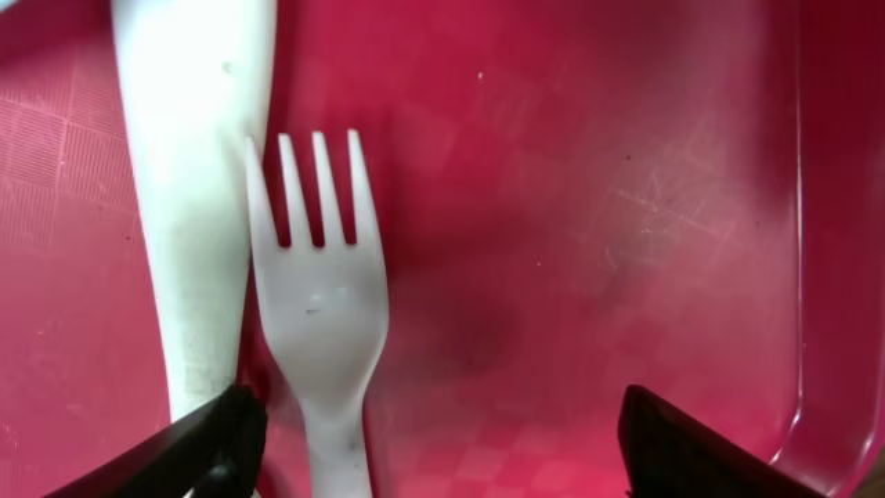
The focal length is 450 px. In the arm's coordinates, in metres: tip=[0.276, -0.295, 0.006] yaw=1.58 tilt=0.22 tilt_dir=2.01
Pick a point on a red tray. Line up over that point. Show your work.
Red tray: pixel (575, 123)
Where the gripper would land: (429, 372)
Error right in the image: about 0.031 m
Error up in the image: about 0.058 m
Image right, in the arm's axes = (cos(yaw), sin(yaw)) = (cos(1.58), sin(1.58)) = (-0.009, 1.000)
Image up, in the arm's axes = (-sin(yaw), cos(yaw)) = (-1.000, -0.009)
Move = error right * image right + error up * image up = 0.031 * (-0.009, 1.000) + 0.058 * (-1.000, -0.009) = (-0.058, 0.030) m
Target = tip + move = (0.276, -0.295) + (-0.058, 0.030) = (0.218, -0.265) m
Distance to move = sqrt((-0.058)^2 + 0.030^2) = 0.065 m
Lined up to begin with (within 0.02 m)? 0.065 >= 0.02, so no
